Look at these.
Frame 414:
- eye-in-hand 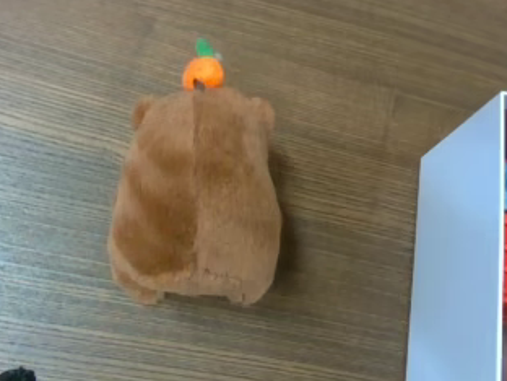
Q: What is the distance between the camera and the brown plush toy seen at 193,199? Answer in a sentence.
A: The brown plush toy seen at 193,199 sits about 8.6 inches away.
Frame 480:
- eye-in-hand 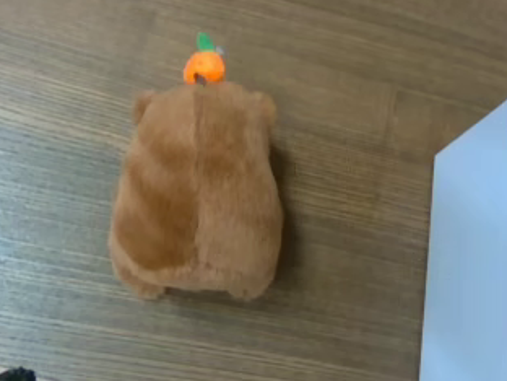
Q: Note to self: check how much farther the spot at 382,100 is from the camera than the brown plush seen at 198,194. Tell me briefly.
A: 5.1 inches, approximately.
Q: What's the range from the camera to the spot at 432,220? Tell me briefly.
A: Roughly 12.5 inches from the viewpoint.
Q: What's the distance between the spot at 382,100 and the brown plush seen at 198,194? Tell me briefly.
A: Straight line: 7.0 inches.
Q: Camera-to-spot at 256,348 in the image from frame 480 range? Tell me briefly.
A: Close to 11.2 inches.
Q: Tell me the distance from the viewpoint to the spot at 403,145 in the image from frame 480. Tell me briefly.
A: 13.3 inches.
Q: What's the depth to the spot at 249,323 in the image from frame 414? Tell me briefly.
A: Roughly 11.4 inches from the viewpoint.
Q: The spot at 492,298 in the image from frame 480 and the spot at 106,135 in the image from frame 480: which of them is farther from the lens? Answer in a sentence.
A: The spot at 106,135 in the image from frame 480 is more distant.
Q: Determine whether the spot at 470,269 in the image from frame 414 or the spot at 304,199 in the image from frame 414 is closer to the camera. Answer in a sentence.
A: It's the spot at 470,269 in the image from frame 414.
